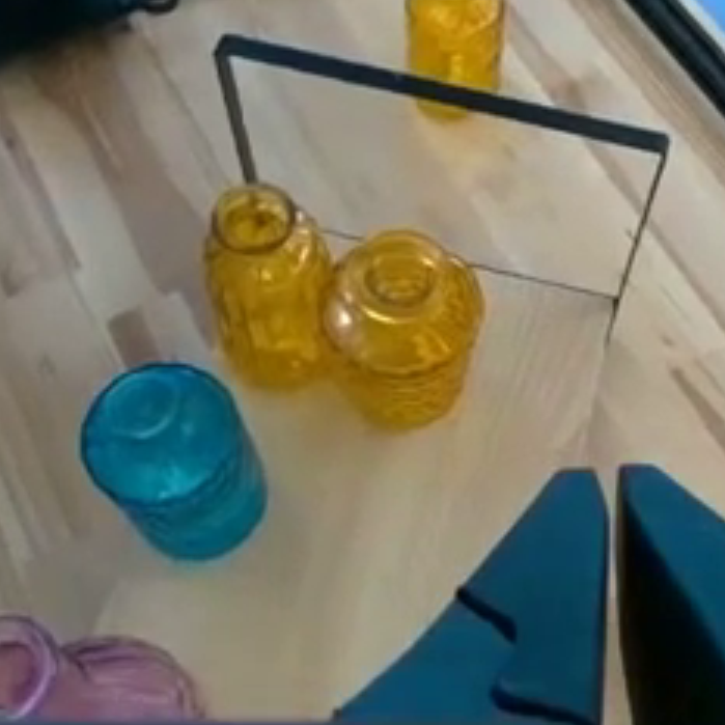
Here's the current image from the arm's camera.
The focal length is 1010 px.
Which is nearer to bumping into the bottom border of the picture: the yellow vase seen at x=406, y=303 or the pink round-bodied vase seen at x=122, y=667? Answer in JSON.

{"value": "the pink round-bodied vase"}

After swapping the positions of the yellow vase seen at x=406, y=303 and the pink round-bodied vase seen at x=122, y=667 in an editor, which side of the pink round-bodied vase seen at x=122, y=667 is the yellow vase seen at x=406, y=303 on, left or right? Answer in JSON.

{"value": "left"}

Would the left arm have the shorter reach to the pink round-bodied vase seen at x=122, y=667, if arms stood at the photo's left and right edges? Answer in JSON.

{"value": "yes"}

